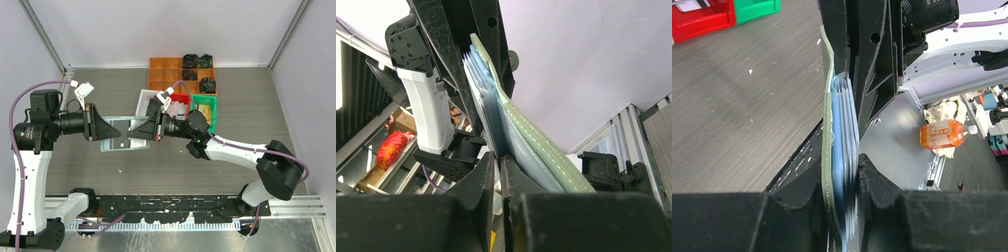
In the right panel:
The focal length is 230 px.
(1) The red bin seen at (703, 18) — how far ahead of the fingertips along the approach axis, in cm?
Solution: 31.2 centimeters
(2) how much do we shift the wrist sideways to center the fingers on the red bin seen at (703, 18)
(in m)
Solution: left by 0.245 meters
